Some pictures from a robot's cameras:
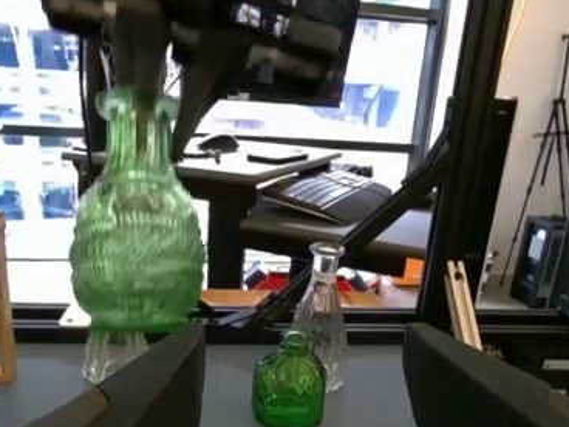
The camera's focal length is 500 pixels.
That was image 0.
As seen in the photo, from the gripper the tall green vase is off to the left.
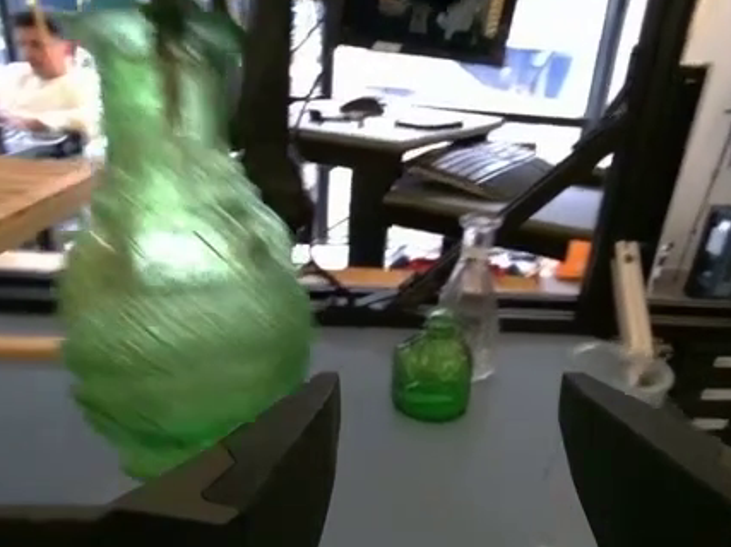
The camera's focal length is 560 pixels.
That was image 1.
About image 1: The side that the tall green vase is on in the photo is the left.
